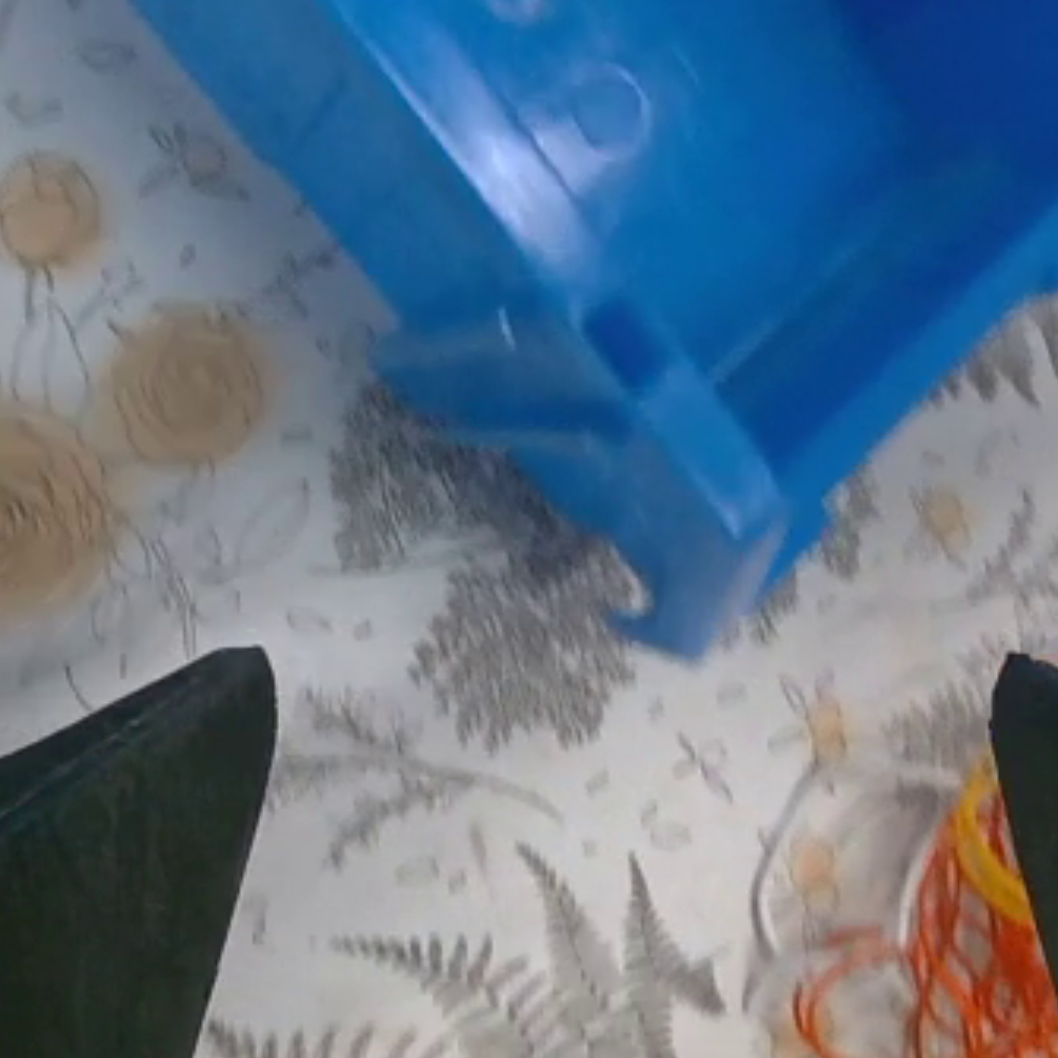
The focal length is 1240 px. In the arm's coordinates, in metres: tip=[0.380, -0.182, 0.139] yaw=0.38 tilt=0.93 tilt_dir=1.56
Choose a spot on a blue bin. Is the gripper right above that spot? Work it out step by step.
Blue bin: at (702, 93)
Where the gripper would land: (385, 603)
Gap right in the image ≈ 0.069 m
Gap up in the image ≈ 0.110 m
Image right, in the arm's axes = (cos(yaw), sin(yaw)) = (cos(0.38), sin(0.38)) = (0.929, 0.371)
Image up, in the arm's axes = (-sin(yaw), cos(yaw)) = (-0.371, 0.929)
Move = gap right × image right + gap up × image up = 0.069 × (0.929, 0.371) + 0.110 × (-0.371, 0.929) = (0.023, 0.128) m
New position = tip + move = (0.380, -0.182) + (0.023, 0.128) = (0.403, -0.054) m
Length of the move = √(0.023² + 0.128²) = 0.130 m
Lined up (within 0.02 m)? 0.130 ≥ 0.02, so no
